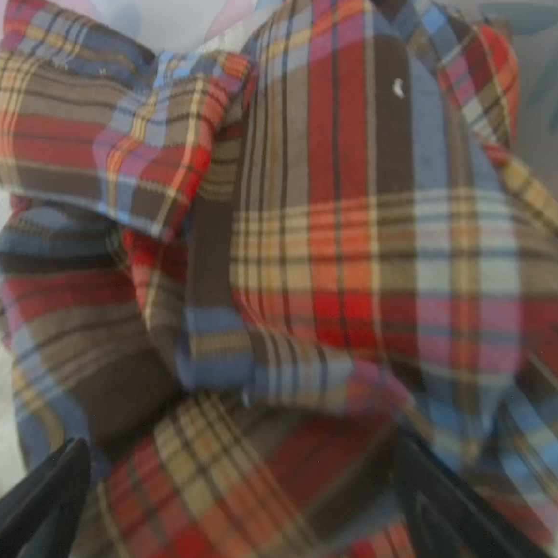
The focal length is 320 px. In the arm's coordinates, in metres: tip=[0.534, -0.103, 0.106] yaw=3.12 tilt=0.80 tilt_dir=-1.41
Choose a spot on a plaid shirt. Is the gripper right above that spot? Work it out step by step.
Plaid shirt: at (322, 188)
Spot straight below the gripper: (269, 423)
Offset right in the picture ≈ 0.028 m
Offset up in the picture ≈ 0.071 m
Picture right, in the arm's axes = (cos(yaw), sin(yaw)) = (cos(3.12), sin(3.12)) = (-1.000, 0.022)
Picture up, in the arm's axes = (-sin(yaw), cos(yaw)) = (-0.022, -1.000)
Move = offset right * picture right + offset up * picture up = 0.028 * (-1.000, 0.022) + 0.071 * (-0.022, -1.000) = (-0.030, -0.070) m
New position = tip + move = (0.534, -0.103) + (-0.030, -0.070) = (0.504, -0.173) m
Length of the move = sqrt((-0.030)^2 + (-0.070)^2) = 0.076 m
Lined up (within 0.02 m)? 0.076 >= 0.02, so no
